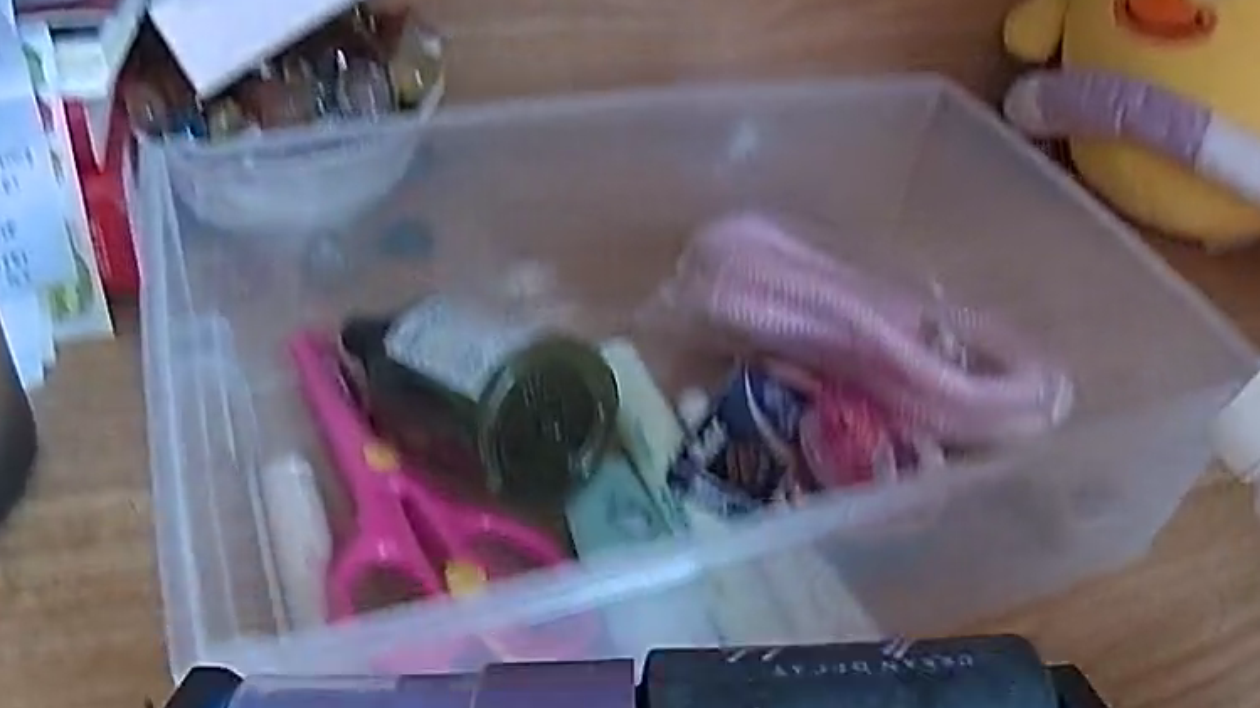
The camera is eight inches above the tabletop.
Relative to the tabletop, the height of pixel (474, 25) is two inches.
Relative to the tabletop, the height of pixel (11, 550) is zero inches.
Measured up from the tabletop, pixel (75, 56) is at four inches.
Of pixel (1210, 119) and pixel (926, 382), pixel (926, 382) is lower.
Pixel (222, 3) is four inches above the tabletop.
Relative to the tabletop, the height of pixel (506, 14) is two inches.
